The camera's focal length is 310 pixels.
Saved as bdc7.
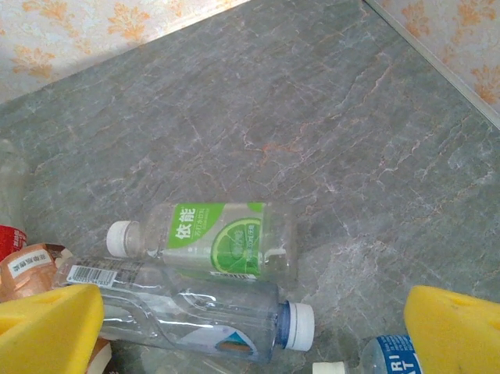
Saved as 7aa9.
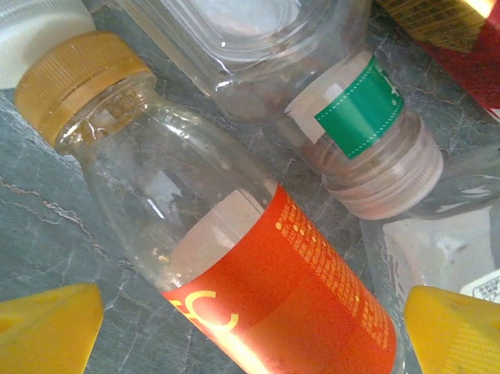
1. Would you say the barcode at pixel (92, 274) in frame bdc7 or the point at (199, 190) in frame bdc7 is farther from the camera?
the point at (199, 190) in frame bdc7
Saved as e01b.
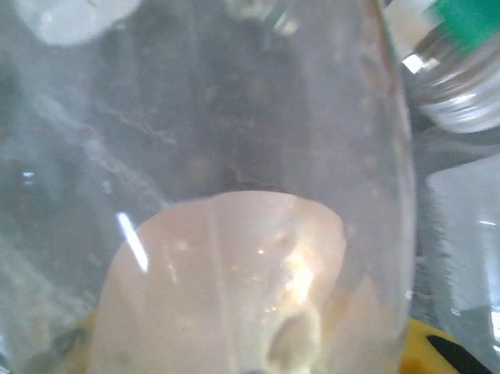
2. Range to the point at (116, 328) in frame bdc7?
21.0 centimeters
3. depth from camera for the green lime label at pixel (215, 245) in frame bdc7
22.7 centimeters
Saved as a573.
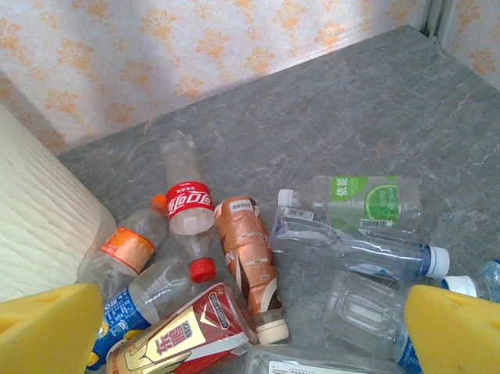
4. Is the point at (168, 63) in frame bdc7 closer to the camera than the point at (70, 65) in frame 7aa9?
no
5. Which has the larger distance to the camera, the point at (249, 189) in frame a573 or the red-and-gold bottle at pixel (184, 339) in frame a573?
the point at (249, 189) in frame a573
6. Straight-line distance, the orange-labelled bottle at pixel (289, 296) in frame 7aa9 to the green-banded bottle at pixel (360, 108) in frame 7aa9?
6.3 centimeters
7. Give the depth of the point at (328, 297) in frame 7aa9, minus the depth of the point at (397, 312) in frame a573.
-17.0 centimeters
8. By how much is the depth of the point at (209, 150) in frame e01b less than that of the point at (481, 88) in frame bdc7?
21.7 centimeters
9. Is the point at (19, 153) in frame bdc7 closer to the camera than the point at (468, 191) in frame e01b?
no
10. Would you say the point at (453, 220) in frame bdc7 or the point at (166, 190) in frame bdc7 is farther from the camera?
the point at (166, 190) in frame bdc7
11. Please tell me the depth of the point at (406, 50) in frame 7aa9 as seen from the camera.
13.5 centimeters
